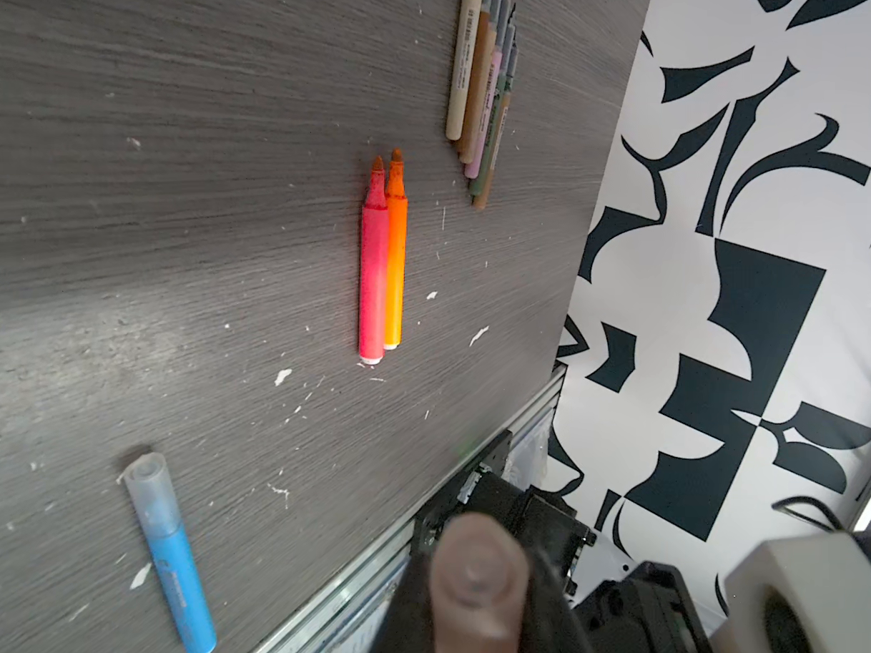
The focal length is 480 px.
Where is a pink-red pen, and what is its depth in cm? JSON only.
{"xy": [372, 213], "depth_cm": 26.5}
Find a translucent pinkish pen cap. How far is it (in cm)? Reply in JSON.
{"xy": [478, 580], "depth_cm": 7.2}
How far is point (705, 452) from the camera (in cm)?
71.4
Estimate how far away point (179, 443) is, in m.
0.22
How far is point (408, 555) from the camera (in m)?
0.48
